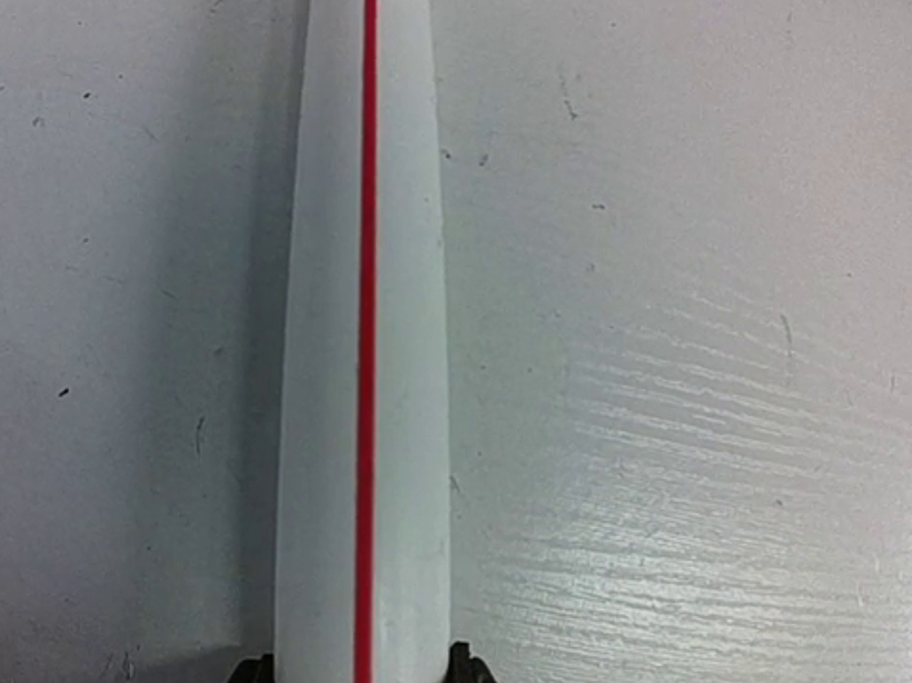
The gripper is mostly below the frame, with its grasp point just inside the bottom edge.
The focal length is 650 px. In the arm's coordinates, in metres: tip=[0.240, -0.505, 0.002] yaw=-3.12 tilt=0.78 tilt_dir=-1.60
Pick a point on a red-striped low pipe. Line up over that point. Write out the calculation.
Red-striped low pipe: pixel (365, 592)
Spot straight below the gripper: (368, 678)
Error right in the image ≈ -0.001 m
Error up in the image ≈ 0.015 m
Image right, in the arm's axes = (cos(yaw), sin(yaw)) = (cos(-3.12), sin(-3.12)) = (-1.000, -0.022)
Image up, in the arm's axes = (-sin(yaw), cos(yaw)) = (0.022, -1.000)
Move = error right × image right + error up × image up = -0.001 × (-1.000, -0.022) + 0.015 × (0.022, -1.000) = (0.001, -0.015) m
Goal = tip + move = (0.240, -0.505) + (0.001, -0.015) = (0.241, -0.520) m
Distance to move = √(0.001² + (-0.015)²) = 0.015 m
Lined up before moving (within 0.02 m)? 0.015 < 0.02, so yes
